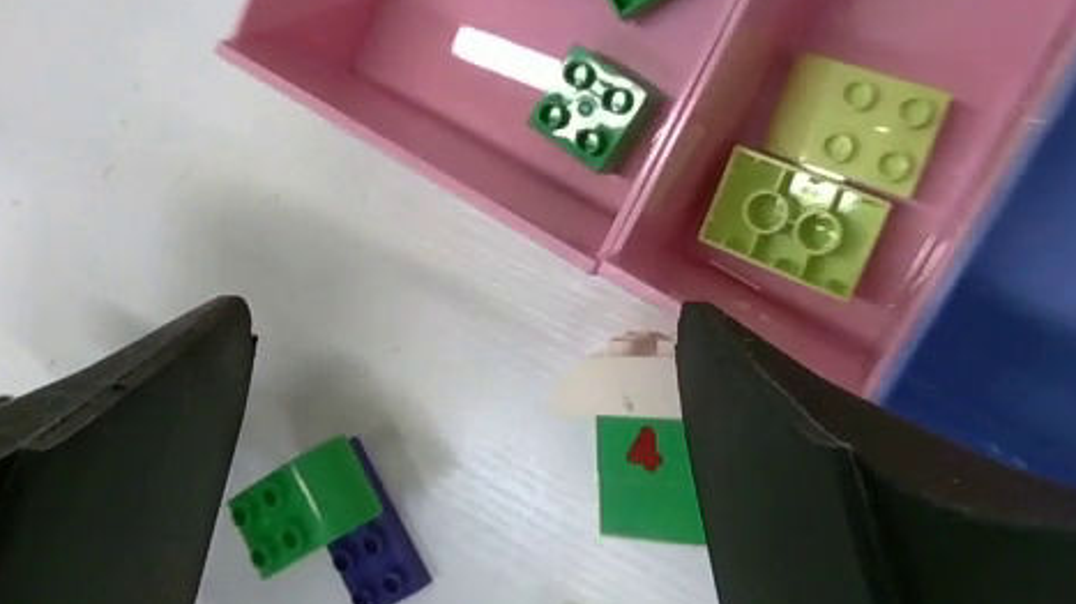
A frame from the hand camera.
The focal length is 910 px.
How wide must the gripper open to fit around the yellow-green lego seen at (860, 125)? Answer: Something like 4.4cm.
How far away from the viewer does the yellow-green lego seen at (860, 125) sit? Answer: About 26.3cm.
